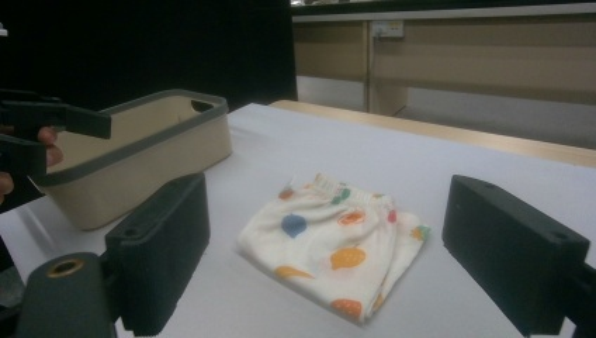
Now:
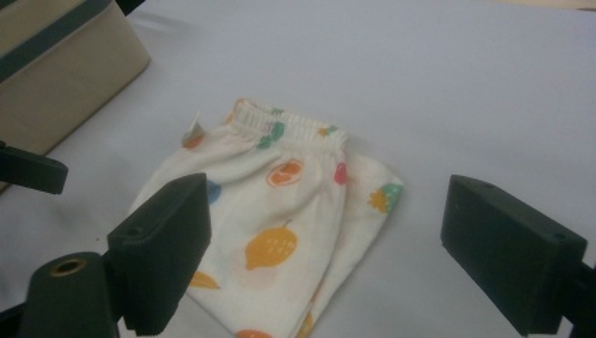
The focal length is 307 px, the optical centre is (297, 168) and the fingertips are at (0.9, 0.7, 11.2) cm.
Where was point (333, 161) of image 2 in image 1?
[386, 210]
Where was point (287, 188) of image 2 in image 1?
[355, 225]
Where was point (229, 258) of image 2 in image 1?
[319, 263]
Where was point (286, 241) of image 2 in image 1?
[357, 254]
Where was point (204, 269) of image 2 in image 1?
[300, 269]
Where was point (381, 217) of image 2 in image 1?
[419, 243]
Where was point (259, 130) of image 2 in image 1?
[332, 192]
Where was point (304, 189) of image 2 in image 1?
[367, 226]
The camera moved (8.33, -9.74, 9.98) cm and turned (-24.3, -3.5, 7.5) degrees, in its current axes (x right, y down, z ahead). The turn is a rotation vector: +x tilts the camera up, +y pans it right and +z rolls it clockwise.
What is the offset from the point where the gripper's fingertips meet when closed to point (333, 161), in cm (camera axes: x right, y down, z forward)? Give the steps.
In image 1: (386, 210)
Lens distortion: small
With the camera's turn undone = (386, 210) rotated by (24.3, 3.5, -7.5) degrees = (407, 62)
Parallax in y = 62 − 161 = -99 px
Pixels from centre = 62 − 168 = -106 px
Depth = (focal length × move down − pixels from centre × move ahead) / parallax = (307 × (-9.74) − (-106) × 9.98) / (-99) = (-2990.18 − (-1057.88)) / (-99) = -1932.3 / (-99) = 19.5 cm
Right of the camera = (x − centre x) × depth / focal length = (333 − 297) × 19.5 / 307 = 2.3 cm
Down from the camera = (y − centre y) × depth / focal length = (161 − 168) × 19.5 / 307 = -0.4 cm
Offset = (right, down, depth) − fingertips = (2.3, -0.4, 19.5) − (0.9, 0.7, 11.2) = (1.4, -1.1, 8.3) cm
If I closed now, would that point be between the fingertips? no
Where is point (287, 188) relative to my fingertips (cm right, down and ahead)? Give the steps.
In image 1: (355, 225)
Lens distortion: small
With the camera's turn undone = (355, 225) rotated by (24.3, 3.5, -7.5) degrees = (375, 83)
Parallax in y = 83 − 188 = -105 px
Pixels from centre = 83 − 168 = -85 px
Depth = (focal length × move down − pixels from centre × move ahead) / parallax = (307 × (-9.74) − (-85) × 9.98) / (-105) = (-2990.18 − (-848.3)) / (-105) = -2141.88 / (-105) = 20.4 cm
Right of the camera = (x − centre x) × depth / focal length = (287 − 297) × 20.4 / 307 = -0.7 cm
Down from the camera = (y − centre y) × depth / focal length = (188 − 168) × 20.4 / 307 = 1.3 cm
Offset = (right, down, depth) − fingertips = (-0.7, 1.3, 20.4) − (0.9, 0.7, 11.2) = (-1.6, 0.6, 9.2) cm
If I closed now, would that point be between the fingertips? no
